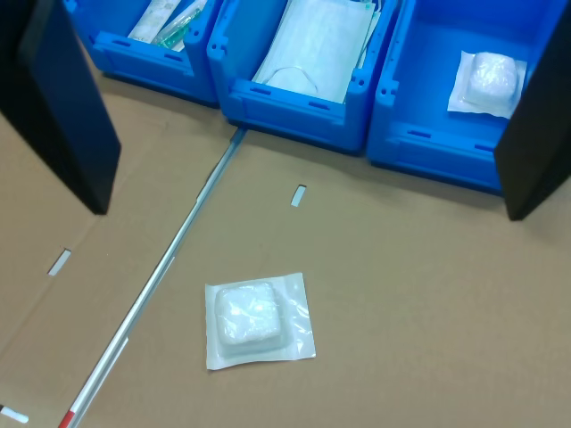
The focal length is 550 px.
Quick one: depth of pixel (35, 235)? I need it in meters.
0.501 meters

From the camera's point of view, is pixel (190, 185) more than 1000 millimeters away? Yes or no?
No

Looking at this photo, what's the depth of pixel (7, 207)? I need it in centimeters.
51.9 centimeters

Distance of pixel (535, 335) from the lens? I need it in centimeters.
45.2 centimeters

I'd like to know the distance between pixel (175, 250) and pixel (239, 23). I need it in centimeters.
21.9 centimeters

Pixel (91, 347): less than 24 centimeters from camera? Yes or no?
No

